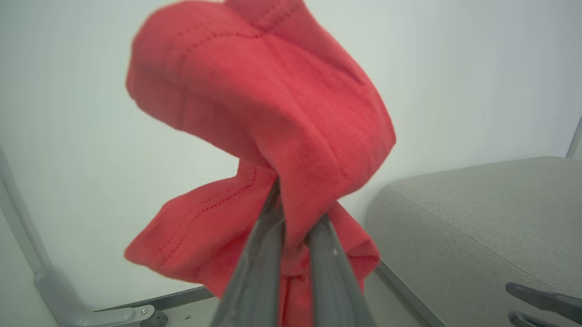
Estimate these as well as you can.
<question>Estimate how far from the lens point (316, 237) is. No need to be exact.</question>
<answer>Around 8 centimetres</answer>
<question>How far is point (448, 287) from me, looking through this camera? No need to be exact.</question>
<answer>Around 46 centimetres</answer>
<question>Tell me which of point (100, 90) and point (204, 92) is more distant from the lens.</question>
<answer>Point (100, 90)</answer>
